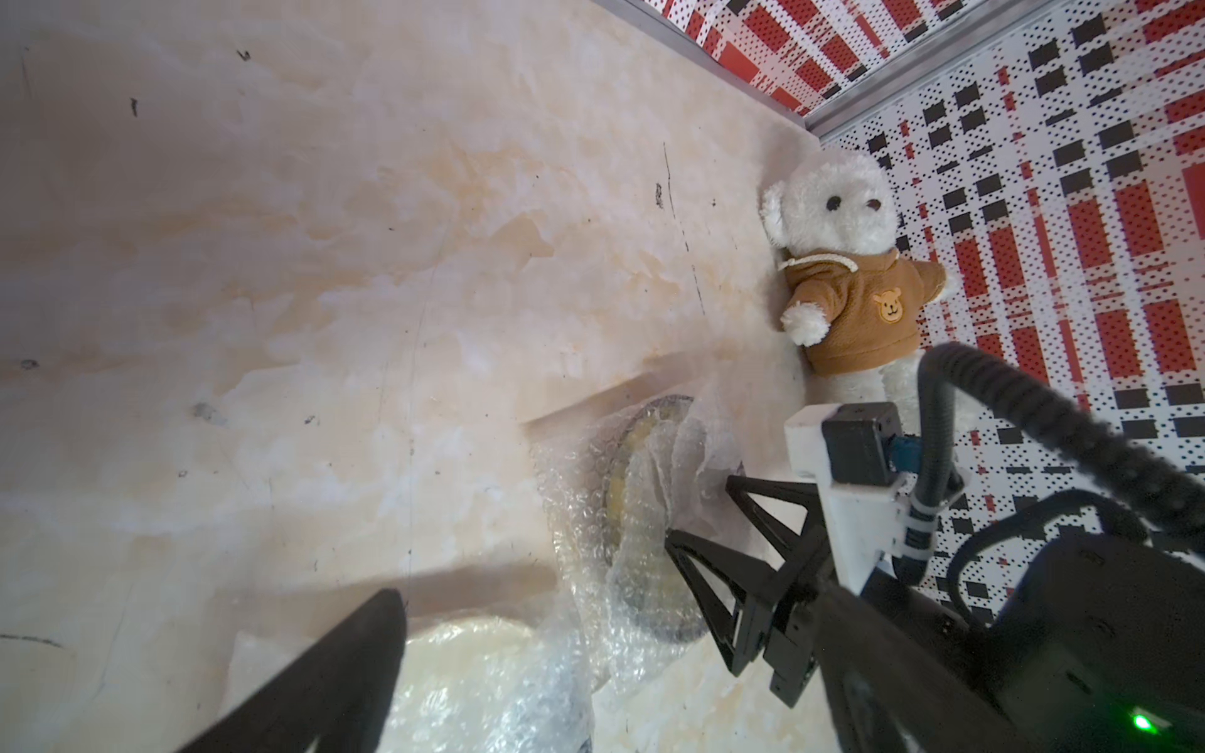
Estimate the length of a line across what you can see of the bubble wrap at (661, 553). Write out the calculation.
True span ≈ 15.9 cm
Endpoints: (620, 411), (688, 645)
Span in pixels = √((688 - 620)² + (645 - 411)²) = 244 px
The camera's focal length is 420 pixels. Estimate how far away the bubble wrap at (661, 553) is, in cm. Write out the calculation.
Distance = focal length × true span / span in pixels = 420 × 15.9 / 244 = 27.4 cm
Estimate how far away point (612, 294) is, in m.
0.306
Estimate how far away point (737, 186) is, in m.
0.444
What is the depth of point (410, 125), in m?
0.233
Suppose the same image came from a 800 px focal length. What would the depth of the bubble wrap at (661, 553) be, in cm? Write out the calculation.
Distance = focal length × true span / span in pixels = 800 × 15.9 / 244 = 52.1 cm
